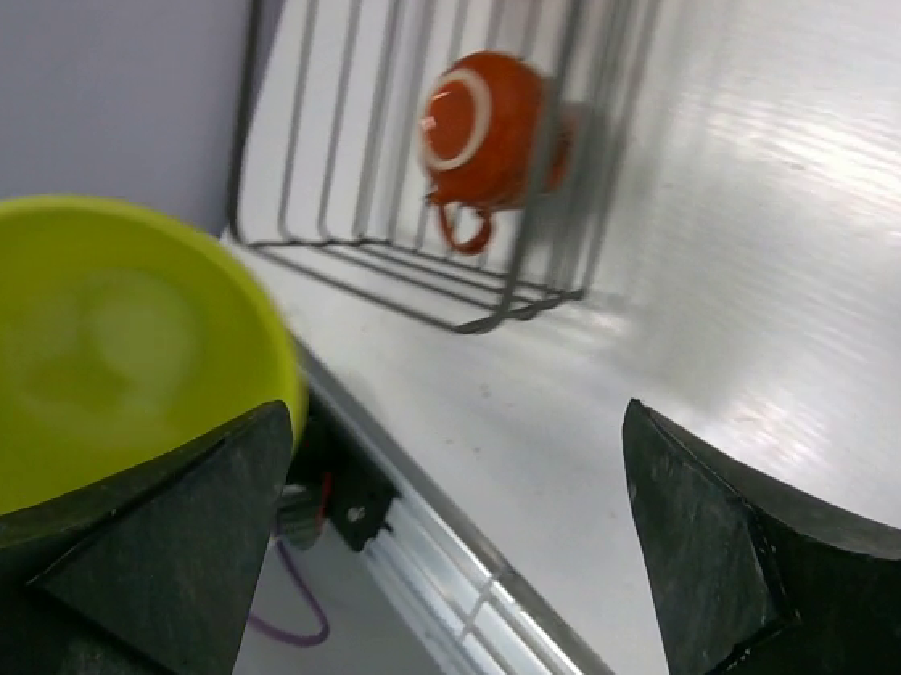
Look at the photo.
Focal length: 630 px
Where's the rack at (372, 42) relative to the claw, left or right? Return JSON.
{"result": "left"}
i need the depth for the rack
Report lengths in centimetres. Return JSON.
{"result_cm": 49.7}
